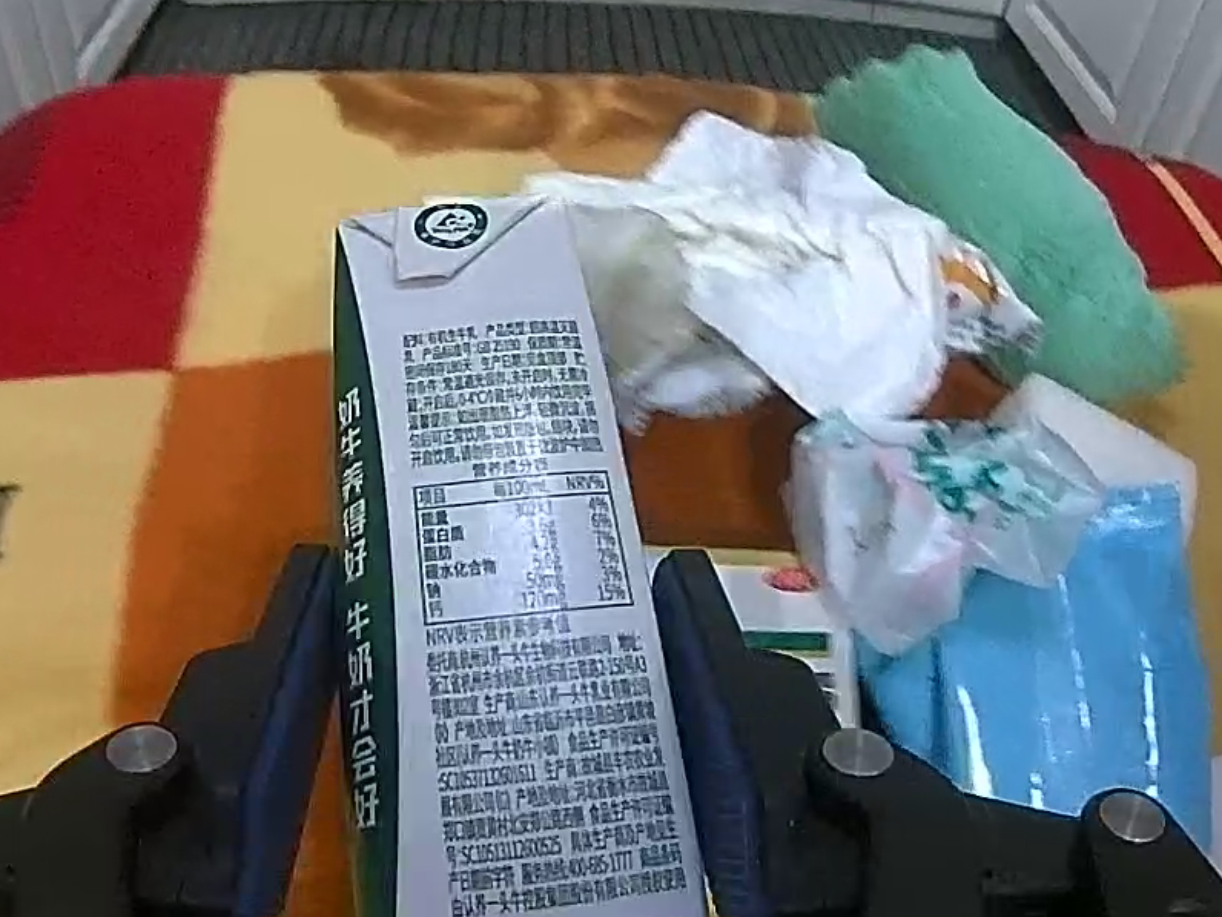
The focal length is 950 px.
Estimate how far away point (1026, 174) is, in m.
0.23
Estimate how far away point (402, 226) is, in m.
0.13
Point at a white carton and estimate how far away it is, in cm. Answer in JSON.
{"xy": [530, 894], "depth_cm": 8.2}
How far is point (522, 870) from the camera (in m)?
0.08
